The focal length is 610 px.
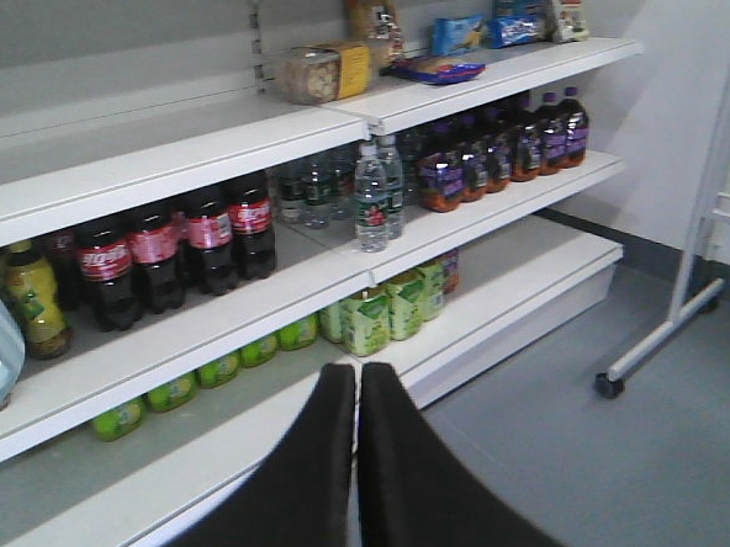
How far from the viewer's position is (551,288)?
56.23 inches

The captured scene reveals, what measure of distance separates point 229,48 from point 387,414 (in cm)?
126.0

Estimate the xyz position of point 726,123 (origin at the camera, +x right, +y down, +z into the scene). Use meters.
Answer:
(0.726, -0.302, 1.233)

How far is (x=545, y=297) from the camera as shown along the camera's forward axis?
1411 mm

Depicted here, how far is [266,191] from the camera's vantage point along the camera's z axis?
116.1cm

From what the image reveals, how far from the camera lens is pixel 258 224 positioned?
44.77 inches

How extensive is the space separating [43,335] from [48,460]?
31.9 centimetres

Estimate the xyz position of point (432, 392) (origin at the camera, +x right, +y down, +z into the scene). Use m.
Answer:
(0.143, 0.254, 1.311)

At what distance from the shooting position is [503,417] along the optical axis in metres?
1.310

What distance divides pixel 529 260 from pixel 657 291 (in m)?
0.418

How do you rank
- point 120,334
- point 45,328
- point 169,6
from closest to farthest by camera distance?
point 45,328
point 120,334
point 169,6

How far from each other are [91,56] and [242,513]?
1.178 metres

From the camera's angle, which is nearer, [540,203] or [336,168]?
[336,168]

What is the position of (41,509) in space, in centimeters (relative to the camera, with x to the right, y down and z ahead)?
(-49.3, 36.0, 94.0)

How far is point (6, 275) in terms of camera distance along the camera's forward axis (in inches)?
35.98

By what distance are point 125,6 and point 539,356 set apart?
1.147 meters

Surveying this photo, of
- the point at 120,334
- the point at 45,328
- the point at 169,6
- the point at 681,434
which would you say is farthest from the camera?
the point at 681,434

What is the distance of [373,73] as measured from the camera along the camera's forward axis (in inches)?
47.42

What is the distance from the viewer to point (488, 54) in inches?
54.22

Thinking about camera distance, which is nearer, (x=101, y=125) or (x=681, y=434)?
(x=101, y=125)

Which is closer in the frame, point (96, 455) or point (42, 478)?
point (96, 455)

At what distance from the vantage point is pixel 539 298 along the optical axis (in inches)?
55.08

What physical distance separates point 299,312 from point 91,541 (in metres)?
0.447
